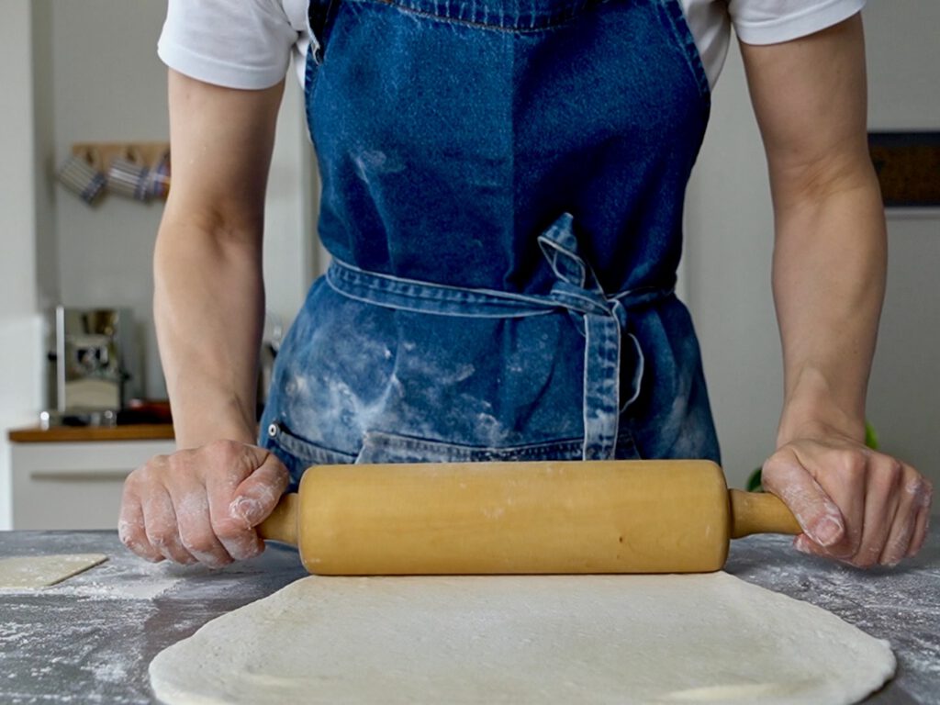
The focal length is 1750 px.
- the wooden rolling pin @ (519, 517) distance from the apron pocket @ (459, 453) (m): 0.15
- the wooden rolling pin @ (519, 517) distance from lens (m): 1.06
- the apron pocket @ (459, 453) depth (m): 1.20
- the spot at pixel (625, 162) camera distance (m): 1.21
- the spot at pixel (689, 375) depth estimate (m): 1.28
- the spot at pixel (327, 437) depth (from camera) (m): 1.25
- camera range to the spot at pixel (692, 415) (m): 1.28
